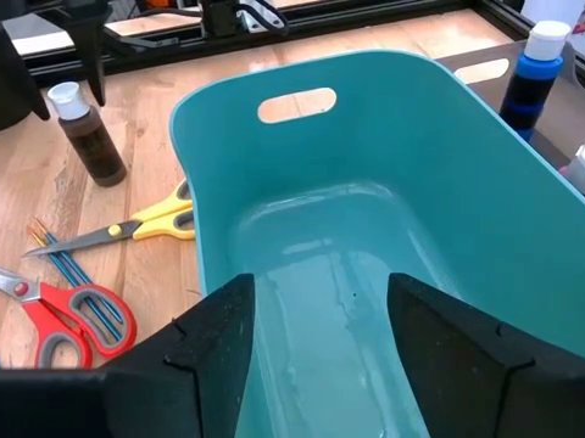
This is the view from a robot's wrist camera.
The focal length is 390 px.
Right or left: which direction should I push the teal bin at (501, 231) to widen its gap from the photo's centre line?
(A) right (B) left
A
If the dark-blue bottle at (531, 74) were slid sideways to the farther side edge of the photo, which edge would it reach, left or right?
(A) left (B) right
A
